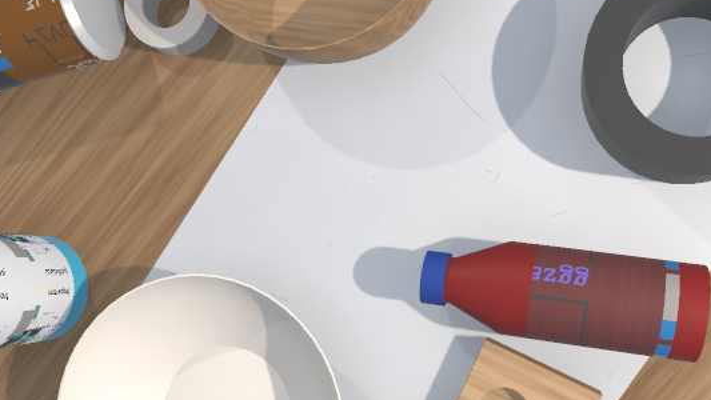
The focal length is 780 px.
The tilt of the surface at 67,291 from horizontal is 90 degrees.
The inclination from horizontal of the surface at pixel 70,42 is 53 degrees.
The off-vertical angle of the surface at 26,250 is 0 degrees.
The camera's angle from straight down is 15 degrees.
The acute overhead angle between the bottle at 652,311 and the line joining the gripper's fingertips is 9 degrees.
